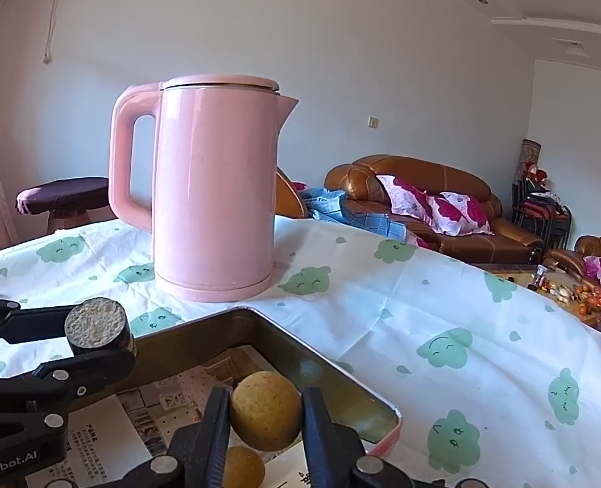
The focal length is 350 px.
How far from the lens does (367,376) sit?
0.262 meters

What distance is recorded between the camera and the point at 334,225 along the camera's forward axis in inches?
18.26

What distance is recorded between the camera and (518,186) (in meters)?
3.464

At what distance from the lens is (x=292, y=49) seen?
234.9 cm

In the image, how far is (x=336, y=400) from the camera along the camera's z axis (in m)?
0.205

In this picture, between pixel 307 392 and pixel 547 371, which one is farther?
pixel 547 371

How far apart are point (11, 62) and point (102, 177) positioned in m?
1.139

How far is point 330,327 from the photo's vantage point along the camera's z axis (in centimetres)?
32.3

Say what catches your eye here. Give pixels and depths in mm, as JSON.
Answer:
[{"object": "tan fruit", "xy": [265, 417], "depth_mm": 97}, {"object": "kettle", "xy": [213, 189], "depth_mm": 322}, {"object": "tray", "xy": [315, 365], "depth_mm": 214}]

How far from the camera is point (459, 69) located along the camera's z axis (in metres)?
3.002

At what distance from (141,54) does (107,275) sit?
2.198 m

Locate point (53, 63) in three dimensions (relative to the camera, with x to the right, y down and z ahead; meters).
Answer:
(-1.534, -1.294, 1.648)

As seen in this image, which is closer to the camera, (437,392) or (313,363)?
(313,363)

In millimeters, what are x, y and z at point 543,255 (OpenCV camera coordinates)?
(2473, -7, 2933)

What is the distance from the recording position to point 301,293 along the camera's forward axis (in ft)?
1.253

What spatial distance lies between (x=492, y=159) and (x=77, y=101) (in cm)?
400.6

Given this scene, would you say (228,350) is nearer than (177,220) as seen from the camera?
Yes

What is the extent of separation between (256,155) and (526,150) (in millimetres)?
4666
